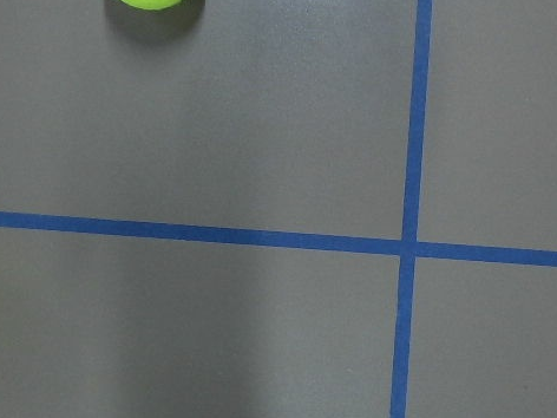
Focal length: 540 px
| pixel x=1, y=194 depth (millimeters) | 366 |
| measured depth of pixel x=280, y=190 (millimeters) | 363 |
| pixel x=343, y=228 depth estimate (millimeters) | 361 |
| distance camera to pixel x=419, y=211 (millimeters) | 360 |
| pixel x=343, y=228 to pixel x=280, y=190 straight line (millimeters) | 49 |
